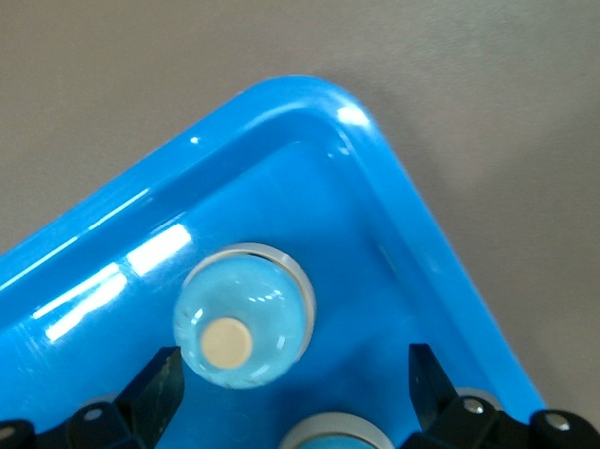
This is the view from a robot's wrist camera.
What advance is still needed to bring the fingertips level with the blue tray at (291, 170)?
Roughly 2.8 centimetres.
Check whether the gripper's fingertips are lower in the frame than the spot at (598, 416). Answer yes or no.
No.
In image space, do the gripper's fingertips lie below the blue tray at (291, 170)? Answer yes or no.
Yes.
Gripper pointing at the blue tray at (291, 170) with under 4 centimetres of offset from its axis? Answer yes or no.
No
